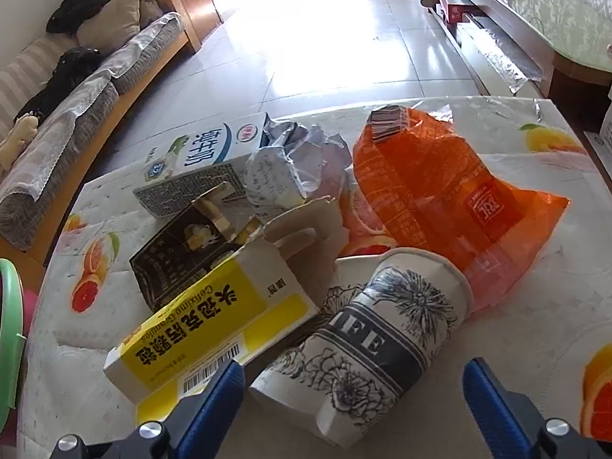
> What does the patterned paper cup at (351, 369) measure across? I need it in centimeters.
4.0 centimeters
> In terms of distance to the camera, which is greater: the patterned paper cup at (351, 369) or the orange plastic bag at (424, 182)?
the orange plastic bag
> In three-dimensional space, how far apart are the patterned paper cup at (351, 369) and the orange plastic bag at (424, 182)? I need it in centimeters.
8.7 centimeters
